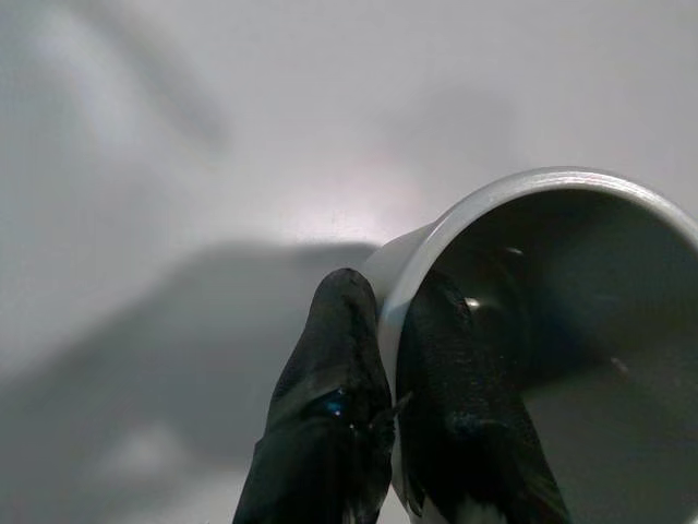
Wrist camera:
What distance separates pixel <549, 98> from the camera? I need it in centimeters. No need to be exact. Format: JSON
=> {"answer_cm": 20}
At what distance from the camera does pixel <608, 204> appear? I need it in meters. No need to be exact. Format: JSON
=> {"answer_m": 0.08}
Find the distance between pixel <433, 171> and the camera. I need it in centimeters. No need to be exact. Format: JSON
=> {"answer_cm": 18}
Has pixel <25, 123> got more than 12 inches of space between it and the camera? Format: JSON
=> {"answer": false}
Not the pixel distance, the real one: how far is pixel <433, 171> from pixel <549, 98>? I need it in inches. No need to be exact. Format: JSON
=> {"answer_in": 3}
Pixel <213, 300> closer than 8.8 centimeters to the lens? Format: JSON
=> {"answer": false}
